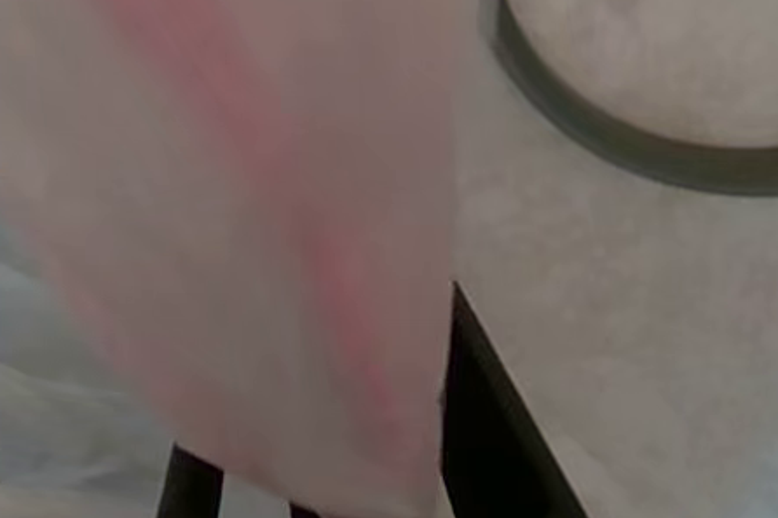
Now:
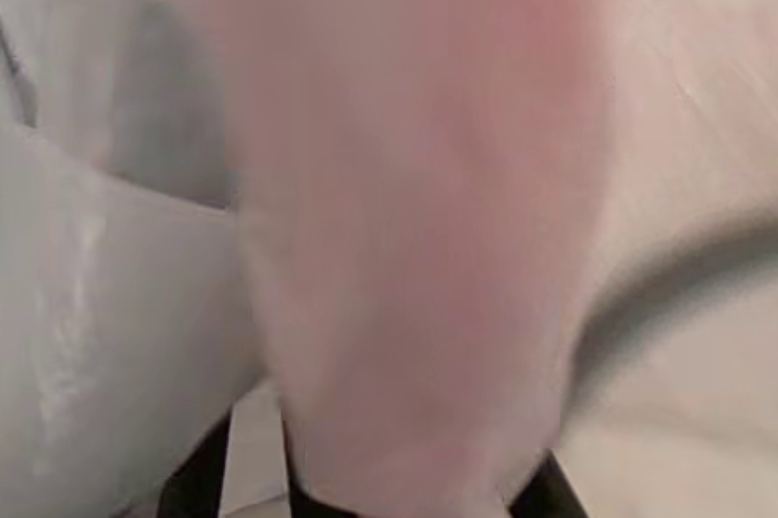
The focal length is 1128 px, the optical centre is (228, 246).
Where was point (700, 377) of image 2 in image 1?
out of view
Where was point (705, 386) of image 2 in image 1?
out of view
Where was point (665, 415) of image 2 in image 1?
out of view
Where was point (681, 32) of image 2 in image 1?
out of view
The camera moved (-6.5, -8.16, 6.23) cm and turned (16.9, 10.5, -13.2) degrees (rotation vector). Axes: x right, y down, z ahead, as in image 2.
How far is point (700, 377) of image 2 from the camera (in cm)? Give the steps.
Same point in image 1: out of view, so can't triangulate
Depth: about 37.4 cm
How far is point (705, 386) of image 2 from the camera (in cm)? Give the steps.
Same point in image 1: out of view, so can't triangulate
Depth: about 37.5 cm
